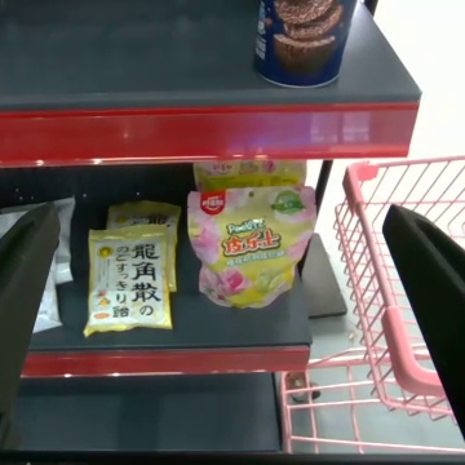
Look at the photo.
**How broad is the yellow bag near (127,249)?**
I'd put it at 12.7 cm.

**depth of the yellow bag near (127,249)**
70.7 cm, roughly.

